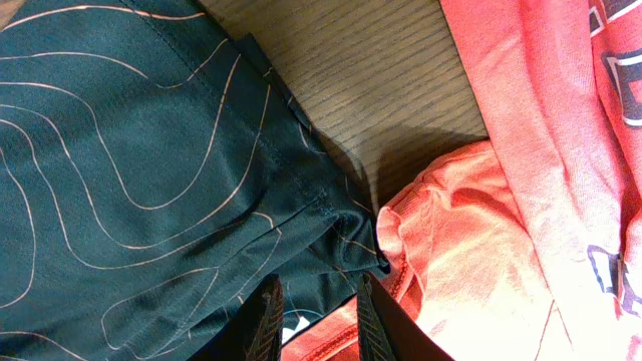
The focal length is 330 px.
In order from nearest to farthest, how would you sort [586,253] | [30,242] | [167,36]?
1. [167,36]
2. [30,242]
3. [586,253]

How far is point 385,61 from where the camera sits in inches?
5.69

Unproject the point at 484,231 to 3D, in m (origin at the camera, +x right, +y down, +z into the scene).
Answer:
(0.090, 0.028, 0.175)

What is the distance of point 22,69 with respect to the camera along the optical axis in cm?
13.2

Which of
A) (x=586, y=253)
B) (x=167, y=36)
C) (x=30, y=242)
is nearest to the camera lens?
(x=167, y=36)

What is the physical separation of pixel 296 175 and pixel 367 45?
0.065m

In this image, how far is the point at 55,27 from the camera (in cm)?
12.7

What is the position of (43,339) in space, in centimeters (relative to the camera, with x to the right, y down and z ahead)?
(-14.8, 8.7, 17.4)

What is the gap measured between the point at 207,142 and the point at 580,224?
198mm

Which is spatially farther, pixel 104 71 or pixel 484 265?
pixel 484 265

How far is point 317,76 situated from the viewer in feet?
0.473

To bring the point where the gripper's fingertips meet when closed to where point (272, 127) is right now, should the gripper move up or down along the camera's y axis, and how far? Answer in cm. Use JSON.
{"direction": "up", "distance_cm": 5.7}

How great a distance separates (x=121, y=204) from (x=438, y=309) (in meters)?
0.183

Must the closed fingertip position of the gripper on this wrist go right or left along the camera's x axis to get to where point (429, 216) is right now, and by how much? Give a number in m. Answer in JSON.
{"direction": "right", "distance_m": 0.056}

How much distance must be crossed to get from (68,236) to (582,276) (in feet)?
0.921

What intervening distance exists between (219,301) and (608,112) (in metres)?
0.211

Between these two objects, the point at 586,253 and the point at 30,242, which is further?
the point at 586,253

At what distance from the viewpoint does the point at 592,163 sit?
0.157 metres

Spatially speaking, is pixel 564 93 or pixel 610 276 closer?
pixel 564 93

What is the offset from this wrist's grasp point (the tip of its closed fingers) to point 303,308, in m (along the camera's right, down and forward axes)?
(-0.008, 0.038, 0.088)

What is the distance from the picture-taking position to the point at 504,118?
0.154 metres

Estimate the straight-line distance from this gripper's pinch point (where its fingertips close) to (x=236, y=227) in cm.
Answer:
7.1

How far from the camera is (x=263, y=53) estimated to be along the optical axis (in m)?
0.138

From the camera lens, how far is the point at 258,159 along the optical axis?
14.6cm

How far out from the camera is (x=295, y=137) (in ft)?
0.483

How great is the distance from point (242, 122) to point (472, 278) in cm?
15.5

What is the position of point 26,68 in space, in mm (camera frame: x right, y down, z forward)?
(-119, -45, 132)
